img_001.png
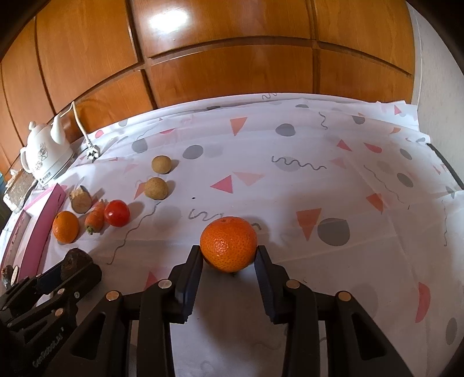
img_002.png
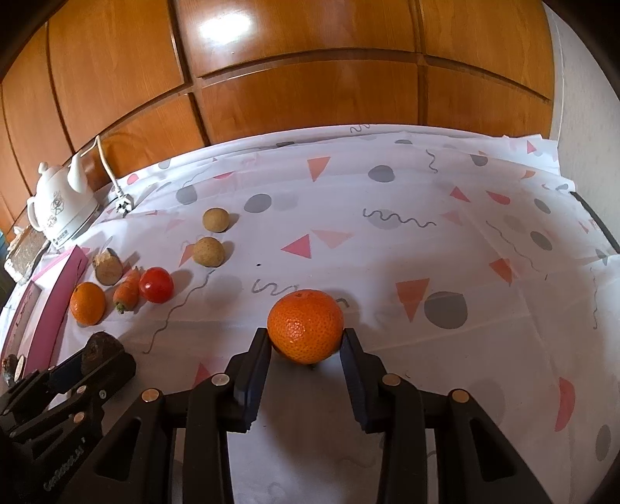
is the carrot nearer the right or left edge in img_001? left
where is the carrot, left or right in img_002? left
